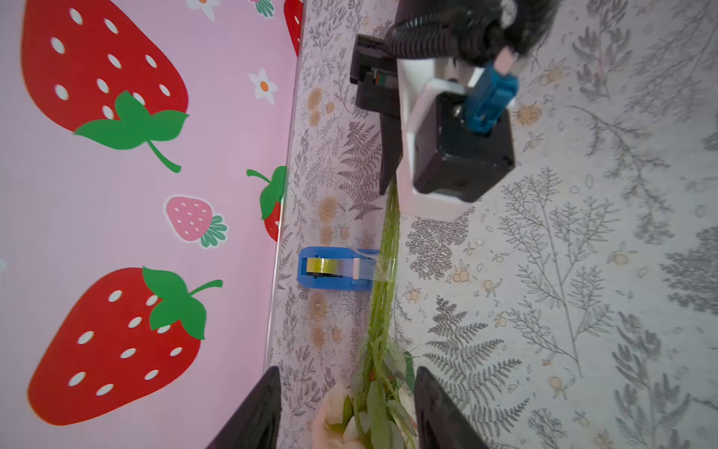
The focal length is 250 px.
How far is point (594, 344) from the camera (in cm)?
20.0
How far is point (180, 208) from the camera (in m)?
0.361
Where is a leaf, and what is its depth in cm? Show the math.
Pixel: (165, 124)
Edges: (167, 110), (167, 140)
Size in the image = 140 − 110 = 30 px
True size ≈ 4.1 cm
Depth = focal length × true size ÷ size in the image = 250 × 4.1 ÷ 30 = 34.2 cm
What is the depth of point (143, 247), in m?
0.324
